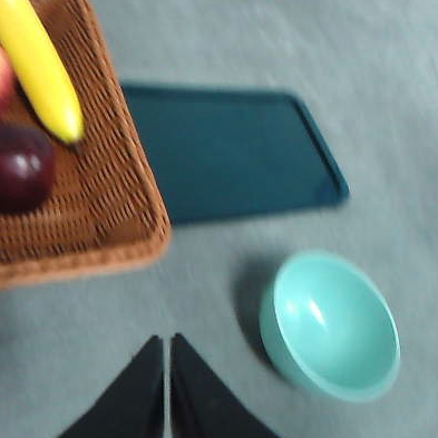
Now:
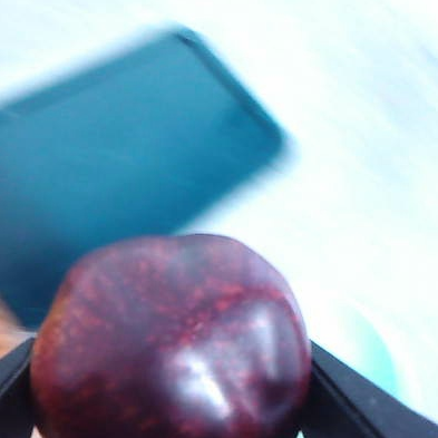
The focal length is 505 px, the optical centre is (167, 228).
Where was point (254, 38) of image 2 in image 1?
[343, 126]
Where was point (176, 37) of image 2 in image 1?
[291, 101]
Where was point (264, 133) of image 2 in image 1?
[334, 183]
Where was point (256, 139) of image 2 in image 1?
[327, 185]
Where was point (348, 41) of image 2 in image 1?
[409, 157]
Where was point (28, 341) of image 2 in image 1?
on the gripper
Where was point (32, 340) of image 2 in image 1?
on the gripper
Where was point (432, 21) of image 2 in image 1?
out of view
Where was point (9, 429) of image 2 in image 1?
on the gripper
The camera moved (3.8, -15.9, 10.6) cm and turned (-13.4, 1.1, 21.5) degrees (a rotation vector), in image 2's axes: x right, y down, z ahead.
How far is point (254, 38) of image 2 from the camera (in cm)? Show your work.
In image 1: (343, 126)
Lens distortion: small
With the camera's turn undone = (343, 126) rotated by (13.4, -1.1, -21.5) degrees = (271, -65)
Disparity in y = -65 - 38 = -103 px
Pixels from centre = -65 - 228 = -293 px
Depth = (focal length · move down - pixels from centre · move ahead) / disparity = (505 · (-15.9) - (-293) · 10.6) / (-103) = (-8029.5 - (-3105.8)) / (-103) = -4923.7 / (-103) = 47.8 cm
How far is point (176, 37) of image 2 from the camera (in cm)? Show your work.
In image 1: (291, 101)
Lens distortion: small
With the camera's turn undone = (291, 101) rotated by (13.4, -1.1, -21.5) degrees = (209, -72)
Disparity in y = -72 - 37 = -109 px
Pixels from centre = -72 - 228 = -300 px
Depth = (focal length · move down - pixels from centre · move ahead) / disparity = (505 · (-15.9) - (-300) · 10.6) / (-109) = (-8029.5 - (-3180)) / (-109) = -4849.5 / (-109) = 44.5 cm
